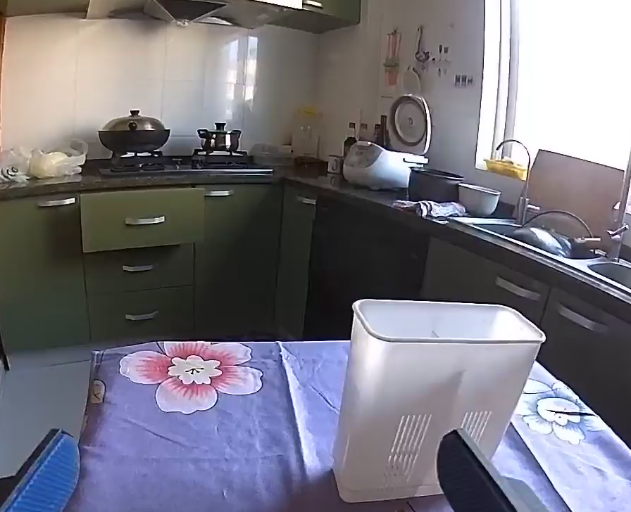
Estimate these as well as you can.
Relative to the camera, is the point at <279, 41> nearer than the point at <458, 200>? (Y/N) N
How far away does the point at <472, 114> sit from the point where this was shot? Tell me briefly. Approximately 5.4 ft.
how far the point at <236, 118> from the point at <279, 41>
Tell me briefly. Close to 1.7 ft.
What's the depth to the point at <337, 60>? Tell me briefly. 7.4 ft from the camera.
how far is the point at <458, 200> from the point at <496, 138> in real life
Tell me briefly. Around 1.6 ft.
